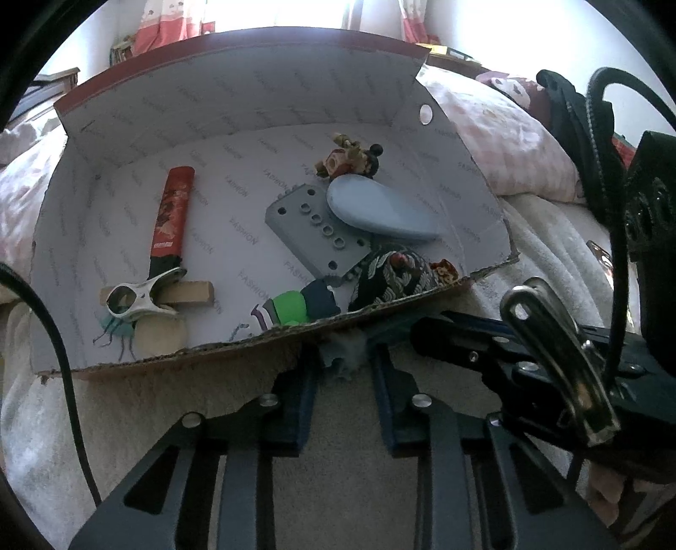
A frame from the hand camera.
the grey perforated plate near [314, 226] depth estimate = 14.8 centimetres.
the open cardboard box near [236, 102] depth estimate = 14.0 centimetres.
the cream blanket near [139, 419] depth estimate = 8.8 centimetres.
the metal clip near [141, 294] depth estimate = 9.9 centimetres.
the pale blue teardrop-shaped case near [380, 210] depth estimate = 14.7 centimetres.
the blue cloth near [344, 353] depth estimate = 11.3 centimetres.
